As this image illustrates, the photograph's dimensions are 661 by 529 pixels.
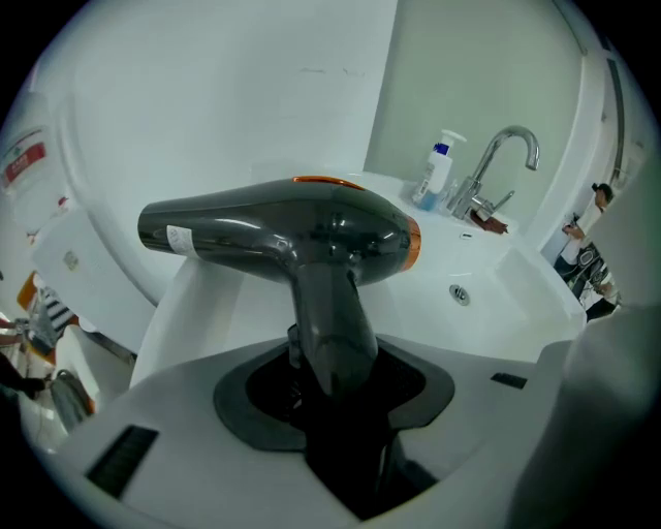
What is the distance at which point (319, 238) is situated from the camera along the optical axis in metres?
0.094

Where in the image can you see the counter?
(206, 300)

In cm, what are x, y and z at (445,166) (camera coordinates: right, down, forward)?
(22.7, -18.7, 24.1)

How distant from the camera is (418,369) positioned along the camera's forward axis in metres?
0.061

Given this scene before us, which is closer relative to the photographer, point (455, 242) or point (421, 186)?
point (421, 186)

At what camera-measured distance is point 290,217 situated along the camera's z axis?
93mm

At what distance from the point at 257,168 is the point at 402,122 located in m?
0.435

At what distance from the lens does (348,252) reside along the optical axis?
3.86 inches

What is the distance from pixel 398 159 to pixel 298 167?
0.344 metres

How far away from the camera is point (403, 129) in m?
0.368

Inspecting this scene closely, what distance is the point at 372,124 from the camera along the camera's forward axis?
0.249m

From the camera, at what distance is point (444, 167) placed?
242mm

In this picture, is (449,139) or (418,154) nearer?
(449,139)

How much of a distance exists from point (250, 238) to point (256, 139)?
288 millimetres

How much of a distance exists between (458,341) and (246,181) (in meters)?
0.580

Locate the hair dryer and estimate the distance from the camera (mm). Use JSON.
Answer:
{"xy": [278, 232], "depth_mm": 94}

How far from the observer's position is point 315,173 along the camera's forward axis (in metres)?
0.309

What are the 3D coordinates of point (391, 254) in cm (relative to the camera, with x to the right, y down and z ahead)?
(4.4, -0.5, 10.8)

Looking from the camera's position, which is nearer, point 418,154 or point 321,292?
point 321,292
